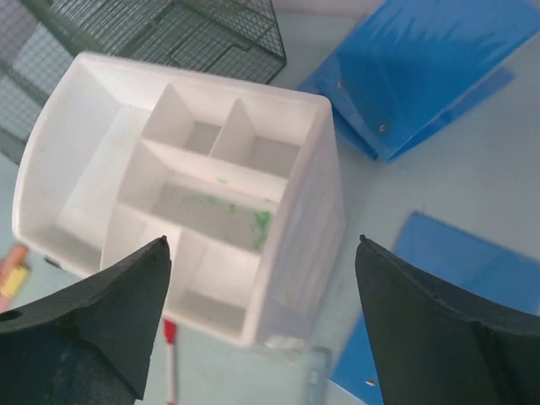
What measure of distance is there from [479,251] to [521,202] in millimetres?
84

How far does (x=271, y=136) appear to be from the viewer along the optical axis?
11.32 inches

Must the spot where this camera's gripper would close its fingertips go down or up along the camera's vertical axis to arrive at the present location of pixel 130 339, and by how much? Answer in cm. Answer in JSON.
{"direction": "down", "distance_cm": 2.1}

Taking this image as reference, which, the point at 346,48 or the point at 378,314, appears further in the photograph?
the point at 346,48

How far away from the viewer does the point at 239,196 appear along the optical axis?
0.287 meters

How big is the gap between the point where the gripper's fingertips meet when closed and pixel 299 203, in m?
0.089

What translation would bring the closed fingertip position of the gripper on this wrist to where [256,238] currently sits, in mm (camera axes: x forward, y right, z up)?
(124, -7, -10)

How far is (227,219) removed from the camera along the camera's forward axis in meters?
0.284

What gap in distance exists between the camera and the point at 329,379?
0.409 meters

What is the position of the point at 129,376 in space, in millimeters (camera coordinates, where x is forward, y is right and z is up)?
(100, -39, -49)

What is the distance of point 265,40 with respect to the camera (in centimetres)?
62.1

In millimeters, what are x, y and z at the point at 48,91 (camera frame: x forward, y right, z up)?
(701, -433, 217)

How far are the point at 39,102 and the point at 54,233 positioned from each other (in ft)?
1.686

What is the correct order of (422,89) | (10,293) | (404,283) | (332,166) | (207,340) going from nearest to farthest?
(404,283) → (332,166) → (422,89) → (207,340) → (10,293)

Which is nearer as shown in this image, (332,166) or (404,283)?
(404,283)

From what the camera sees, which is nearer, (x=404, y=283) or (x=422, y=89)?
(x=404, y=283)

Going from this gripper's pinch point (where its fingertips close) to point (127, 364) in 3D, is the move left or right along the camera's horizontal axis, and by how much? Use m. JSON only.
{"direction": "left", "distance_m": 0.036}

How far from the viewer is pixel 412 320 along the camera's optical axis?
91 mm

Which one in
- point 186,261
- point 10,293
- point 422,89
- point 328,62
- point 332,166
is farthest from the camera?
point 10,293

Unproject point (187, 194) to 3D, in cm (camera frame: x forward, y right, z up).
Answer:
(29.8, -6.8, 0.7)

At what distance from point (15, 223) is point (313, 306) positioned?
300 millimetres

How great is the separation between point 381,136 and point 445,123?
10.4 cm

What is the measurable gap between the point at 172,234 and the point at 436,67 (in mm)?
351

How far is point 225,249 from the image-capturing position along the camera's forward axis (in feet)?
0.882

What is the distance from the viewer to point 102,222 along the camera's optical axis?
12.28 inches

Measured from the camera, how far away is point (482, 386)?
0.063m

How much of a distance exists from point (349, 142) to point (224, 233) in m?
0.286
